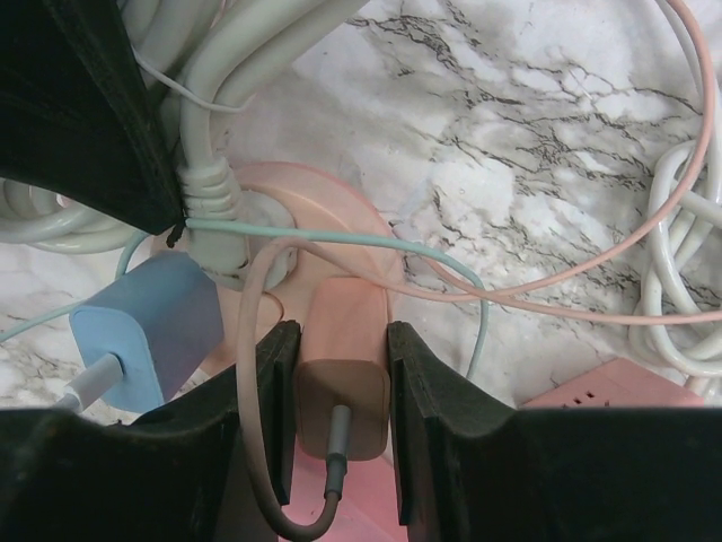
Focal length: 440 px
**How much distance separates the camera from pixel 138,407 in millimetres? Digits only.**
146

**Please compare pixel 302,95 and pixel 339,312 and say which is nearer to the camera.**
pixel 339,312

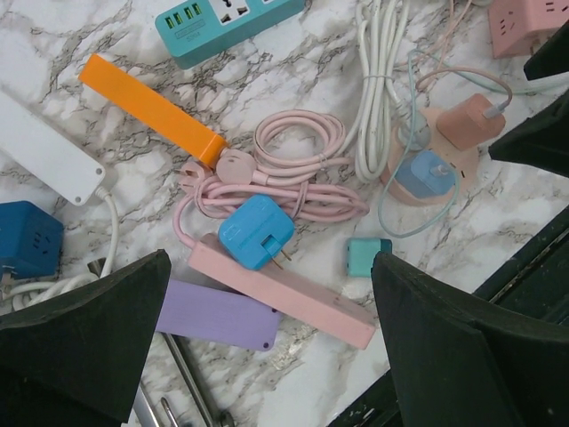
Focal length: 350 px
**How much distance separates the camera from pixel 188,206 in millimetres? Digits only.**
388

**Please compare pixel 30,249 and pixel 324,37 and say which is nearer to the camera.**
pixel 30,249

